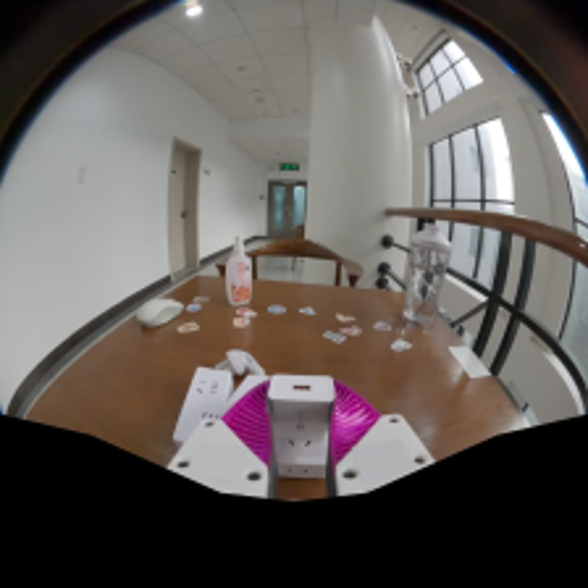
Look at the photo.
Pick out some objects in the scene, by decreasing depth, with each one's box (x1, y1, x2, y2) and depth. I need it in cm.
brown wooden chair: [215, 239, 362, 286]; 116.8 cm
clear plastic bottle: [226, 236, 252, 307]; 45.7 cm
small sticker: [323, 331, 346, 344]; 38.8 cm
clear plastic bottle: [404, 223, 452, 328]; 37.2 cm
small sticker: [391, 339, 412, 352]; 36.3 cm
white computer mouse: [136, 299, 184, 328]; 36.2 cm
white paper card: [449, 346, 491, 378]; 31.8 cm

